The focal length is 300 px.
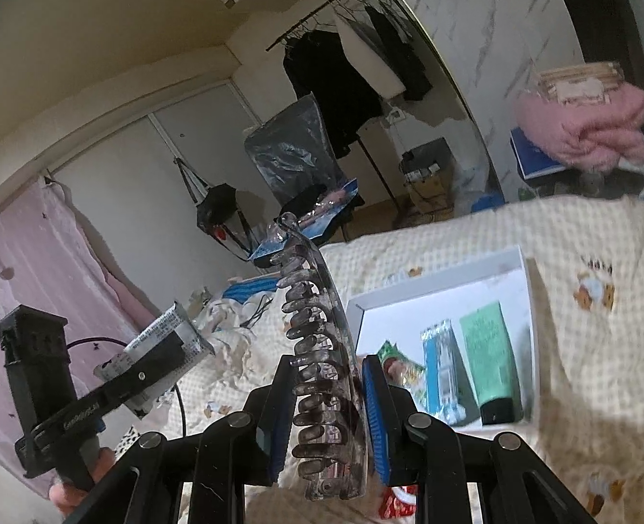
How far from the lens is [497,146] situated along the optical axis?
110.8 centimetres

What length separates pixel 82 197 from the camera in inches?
48.55

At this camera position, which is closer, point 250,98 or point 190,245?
point 190,245

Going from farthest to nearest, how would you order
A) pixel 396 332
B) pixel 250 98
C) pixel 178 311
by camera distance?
1. pixel 250 98
2. pixel 396 332
3. pixel 178 311

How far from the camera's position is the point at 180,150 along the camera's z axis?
5.656 feet

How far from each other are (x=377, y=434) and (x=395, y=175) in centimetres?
206.5

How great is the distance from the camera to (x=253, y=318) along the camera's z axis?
993mm

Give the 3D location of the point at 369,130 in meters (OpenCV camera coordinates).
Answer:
(0.308, -0.885, 1.849)

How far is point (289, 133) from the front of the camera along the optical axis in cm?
135.6

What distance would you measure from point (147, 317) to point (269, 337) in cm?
112.7

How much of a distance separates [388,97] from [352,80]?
325 mm

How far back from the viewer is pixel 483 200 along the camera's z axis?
1.38 metres

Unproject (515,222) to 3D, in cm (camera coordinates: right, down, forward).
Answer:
(26.3, -5.9, 34.3)

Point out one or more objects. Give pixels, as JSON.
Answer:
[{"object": "cream checked quilt", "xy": [617, 343]}]

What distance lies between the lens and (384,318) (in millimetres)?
425

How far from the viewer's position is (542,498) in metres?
0.04

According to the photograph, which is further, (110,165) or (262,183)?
(262,183)

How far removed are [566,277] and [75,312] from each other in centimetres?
177.8
